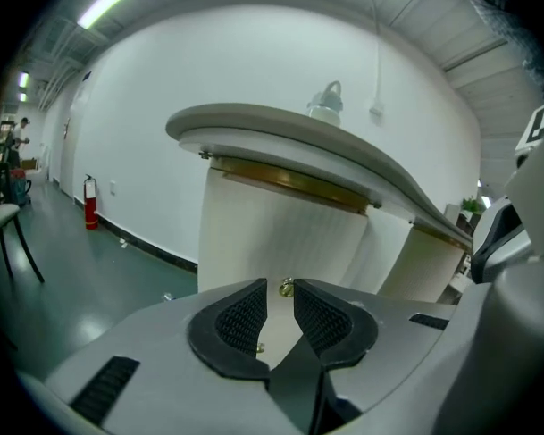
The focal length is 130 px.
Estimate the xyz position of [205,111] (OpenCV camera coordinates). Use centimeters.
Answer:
(-6.1, -9.4, 9.5)

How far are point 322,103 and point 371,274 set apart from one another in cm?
105.9

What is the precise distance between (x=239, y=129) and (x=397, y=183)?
146mm

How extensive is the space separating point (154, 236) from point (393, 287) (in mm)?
1417

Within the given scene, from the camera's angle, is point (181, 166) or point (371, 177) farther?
point (181, 166)

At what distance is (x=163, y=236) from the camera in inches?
30.49

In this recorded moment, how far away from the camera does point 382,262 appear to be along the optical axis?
763 millimetres

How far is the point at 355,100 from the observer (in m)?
0.532

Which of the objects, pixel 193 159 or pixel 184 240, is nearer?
pixel 193 159

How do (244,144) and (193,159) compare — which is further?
(193,159)

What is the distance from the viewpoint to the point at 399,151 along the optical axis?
0.576m

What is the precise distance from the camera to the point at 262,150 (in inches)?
3.72

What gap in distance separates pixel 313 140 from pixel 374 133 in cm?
84.7

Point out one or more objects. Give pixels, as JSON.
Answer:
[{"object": "red fire extinguisher", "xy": [90, 203]}, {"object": "plain white wall", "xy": [169, 76]}, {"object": "small brass knob", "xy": [286, 288]}]

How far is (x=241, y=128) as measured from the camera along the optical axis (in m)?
0.091

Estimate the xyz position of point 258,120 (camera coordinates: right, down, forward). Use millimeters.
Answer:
(-10, -68, 82)

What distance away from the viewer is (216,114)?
94 mm

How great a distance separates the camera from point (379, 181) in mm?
96
